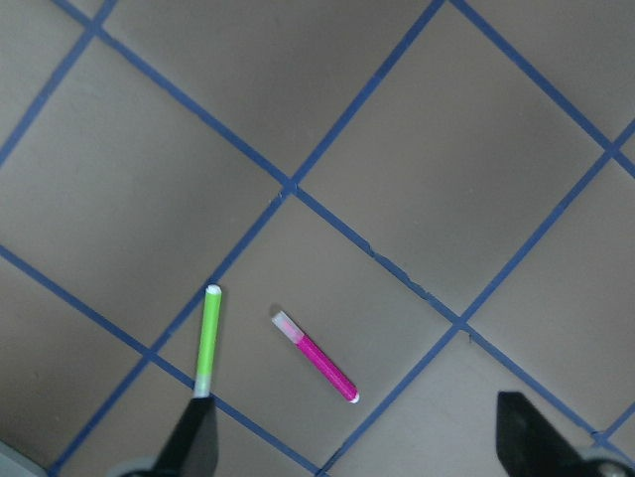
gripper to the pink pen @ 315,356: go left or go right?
For the pink pen @ 315,356, it's left.

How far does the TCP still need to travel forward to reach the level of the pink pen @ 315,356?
Close to 0.329 m.

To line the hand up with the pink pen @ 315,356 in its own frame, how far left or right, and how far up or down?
It's 0.018 m to the left and 0.106 m down.

